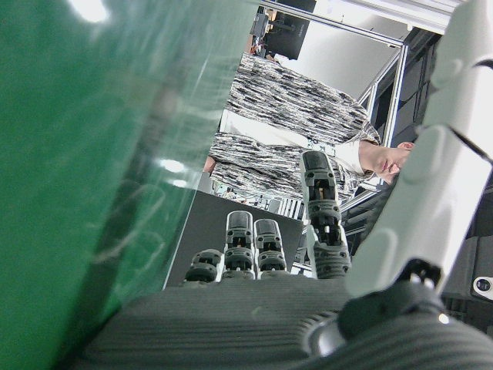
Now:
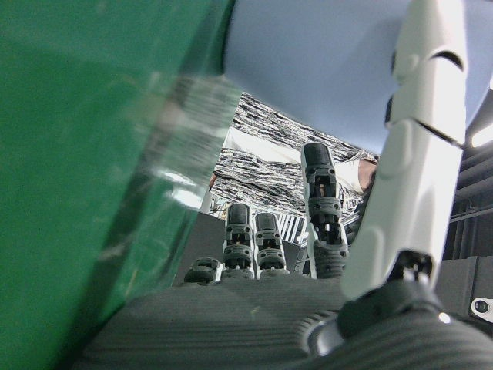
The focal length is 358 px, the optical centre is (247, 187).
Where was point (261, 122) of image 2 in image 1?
[259, 105]
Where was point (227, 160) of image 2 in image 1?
[226, 145]
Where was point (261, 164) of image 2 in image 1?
[261, 147]
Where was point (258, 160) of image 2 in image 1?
[257, 144]
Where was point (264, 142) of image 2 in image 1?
[263, 126]
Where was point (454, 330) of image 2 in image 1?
on the gripper
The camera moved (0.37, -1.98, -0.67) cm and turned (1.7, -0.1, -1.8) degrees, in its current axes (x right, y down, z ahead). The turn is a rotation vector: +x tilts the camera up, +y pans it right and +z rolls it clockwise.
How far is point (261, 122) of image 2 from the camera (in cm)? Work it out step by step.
In image 1: (259, 105)
Lens distortion: small
Without the rotation = (259, 105) rotated by (-1.7, 0.1, 1.8) degrees = (262, 117)
Disparity in y = 117 - 122 = -5 px, too small to triangulate
Estimated depth ≈ 140.9 cm
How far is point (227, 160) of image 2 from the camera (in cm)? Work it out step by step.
In image 1: (226, 145)
Lens distortion: small
Without the rotation = (226, 145) rotated by (-1.7, 0.1, 1.8) degrees = (228, 155)
Disparity in y = 155 - 160 = -5 px, too small to triangulate
Estimated depth ≈ 136.5 cm
